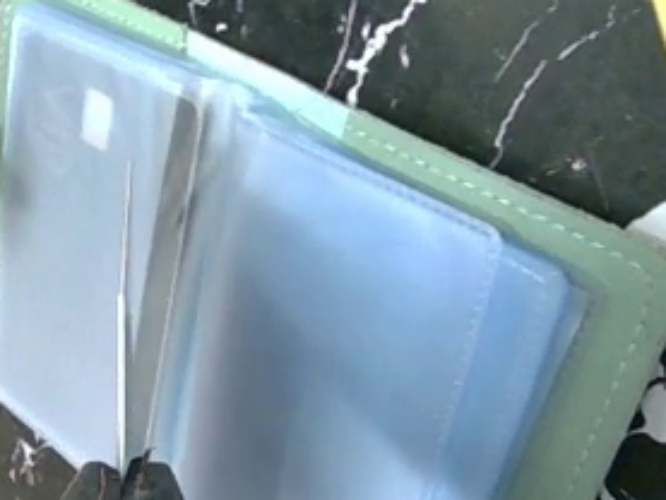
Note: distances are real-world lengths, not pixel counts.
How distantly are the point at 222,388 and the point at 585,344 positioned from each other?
73mm

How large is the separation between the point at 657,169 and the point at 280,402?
7.5 cm

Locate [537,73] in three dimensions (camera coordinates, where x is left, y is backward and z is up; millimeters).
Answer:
(-27, -154, 24)

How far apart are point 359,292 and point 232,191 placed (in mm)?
32

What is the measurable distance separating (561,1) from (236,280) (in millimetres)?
71

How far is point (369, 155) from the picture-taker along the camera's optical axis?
16.8 centimetres

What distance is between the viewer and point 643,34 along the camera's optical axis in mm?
144

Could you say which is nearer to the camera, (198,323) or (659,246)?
(659,246)

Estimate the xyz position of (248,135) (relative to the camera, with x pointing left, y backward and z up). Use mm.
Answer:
(15, -180, 19)

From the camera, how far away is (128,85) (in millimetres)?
198

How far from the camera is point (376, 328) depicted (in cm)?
16.7

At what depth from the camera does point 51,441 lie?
238mm

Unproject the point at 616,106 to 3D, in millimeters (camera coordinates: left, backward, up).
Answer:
(-37, -147, 18)

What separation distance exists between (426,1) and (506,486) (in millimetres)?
73

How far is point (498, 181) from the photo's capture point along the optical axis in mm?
153

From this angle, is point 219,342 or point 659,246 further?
point 219,342

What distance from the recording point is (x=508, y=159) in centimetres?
15.9

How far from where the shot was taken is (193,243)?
0.193m

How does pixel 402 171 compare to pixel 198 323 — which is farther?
pixel 198 323

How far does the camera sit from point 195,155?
18.9 centimetres

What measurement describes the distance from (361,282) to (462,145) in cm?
2.6
